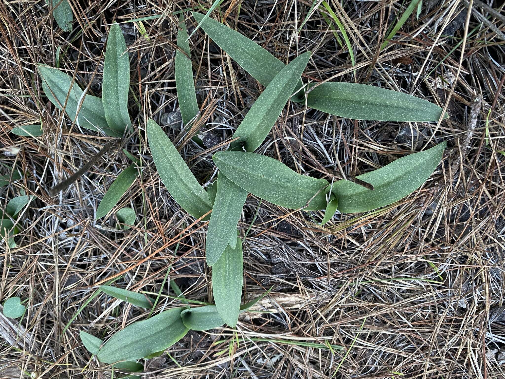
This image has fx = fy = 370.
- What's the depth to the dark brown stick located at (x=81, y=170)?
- Around 243 mm
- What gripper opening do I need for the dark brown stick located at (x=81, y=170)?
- Around 4 mm
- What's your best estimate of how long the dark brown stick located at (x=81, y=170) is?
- Around 55 mm
